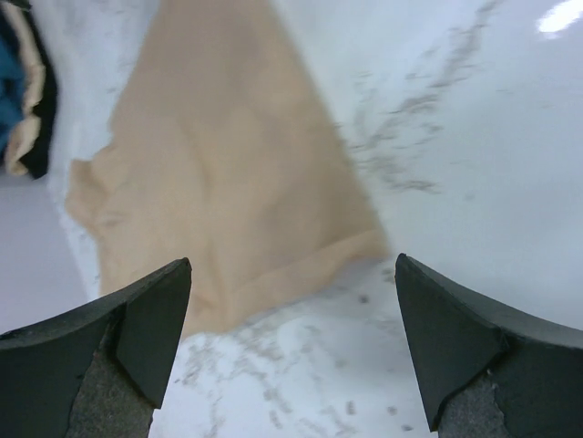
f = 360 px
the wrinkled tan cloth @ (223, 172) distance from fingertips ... 14.7 cm
